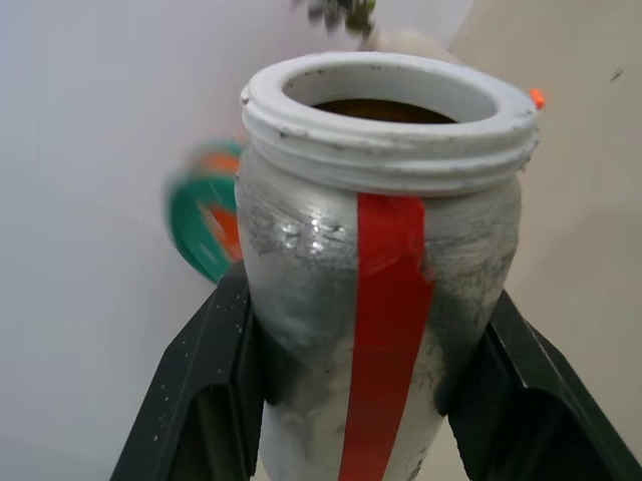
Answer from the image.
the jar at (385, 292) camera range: 0.055 metres
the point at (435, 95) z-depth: 0.068 metres
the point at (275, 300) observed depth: 0.061 metres
